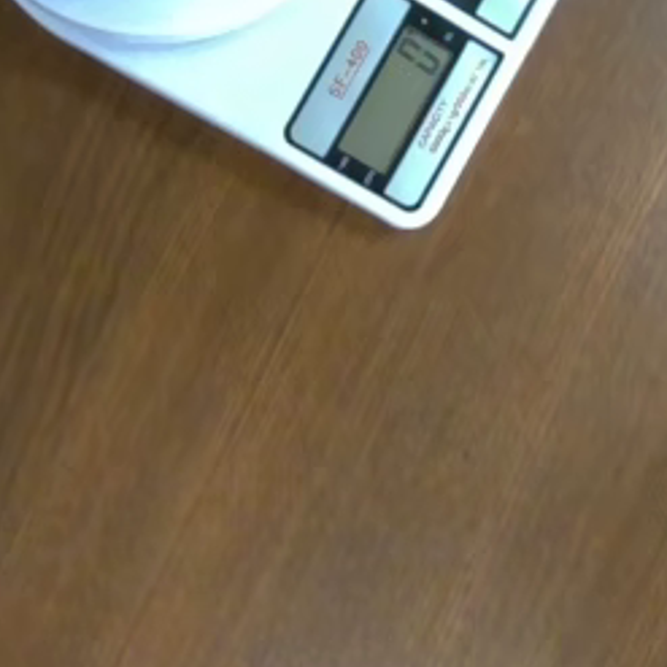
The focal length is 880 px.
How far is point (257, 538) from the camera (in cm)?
32.5
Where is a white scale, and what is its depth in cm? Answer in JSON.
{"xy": [338, 28], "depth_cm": 31.3}
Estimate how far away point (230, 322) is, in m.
0.329
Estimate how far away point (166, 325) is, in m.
0.329
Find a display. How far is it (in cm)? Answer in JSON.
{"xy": [417, 63], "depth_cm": 31.7}
